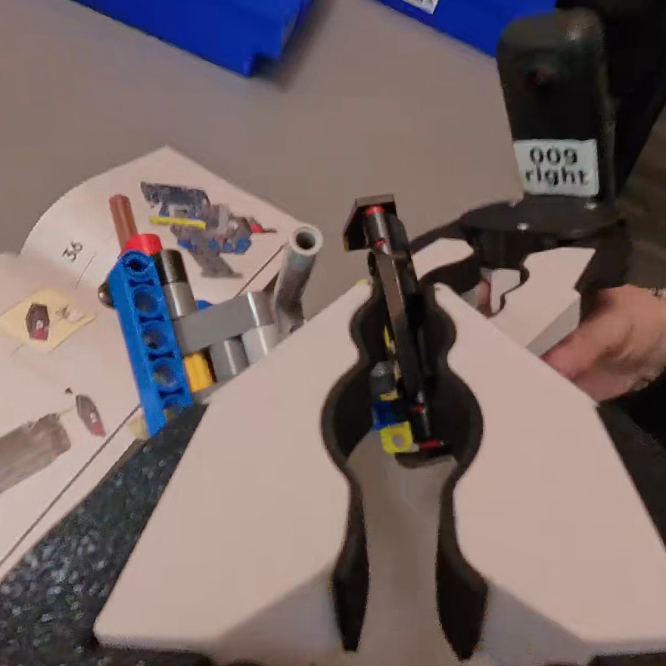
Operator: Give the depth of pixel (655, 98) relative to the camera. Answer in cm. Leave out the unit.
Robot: 102.3
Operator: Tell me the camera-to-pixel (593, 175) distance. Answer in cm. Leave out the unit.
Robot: 28.3
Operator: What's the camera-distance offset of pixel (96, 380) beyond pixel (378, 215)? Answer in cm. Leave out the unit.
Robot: 12.6
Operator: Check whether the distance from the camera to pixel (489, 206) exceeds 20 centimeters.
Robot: Yes
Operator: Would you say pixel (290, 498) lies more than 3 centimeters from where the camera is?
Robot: Yes
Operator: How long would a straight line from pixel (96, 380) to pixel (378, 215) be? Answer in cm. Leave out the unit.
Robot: 17.4
